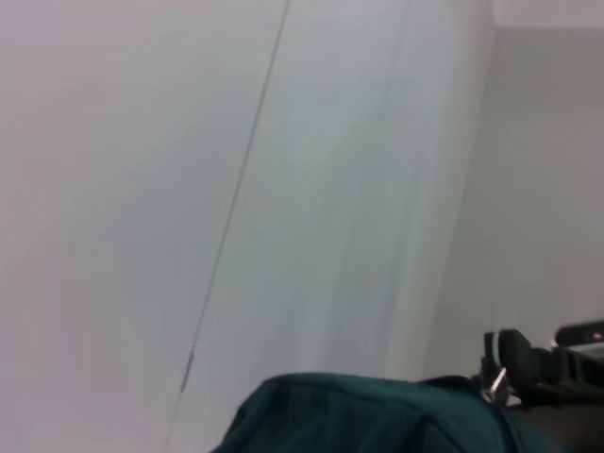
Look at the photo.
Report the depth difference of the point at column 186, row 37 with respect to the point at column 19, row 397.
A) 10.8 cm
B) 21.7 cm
A
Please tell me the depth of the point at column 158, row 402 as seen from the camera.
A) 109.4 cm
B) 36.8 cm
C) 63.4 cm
C
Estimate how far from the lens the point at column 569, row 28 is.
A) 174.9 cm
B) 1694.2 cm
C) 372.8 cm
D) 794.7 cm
A
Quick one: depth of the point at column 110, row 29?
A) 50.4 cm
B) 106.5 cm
A
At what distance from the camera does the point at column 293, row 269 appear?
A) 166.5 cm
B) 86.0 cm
B
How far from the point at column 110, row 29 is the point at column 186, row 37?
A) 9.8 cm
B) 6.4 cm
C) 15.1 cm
A
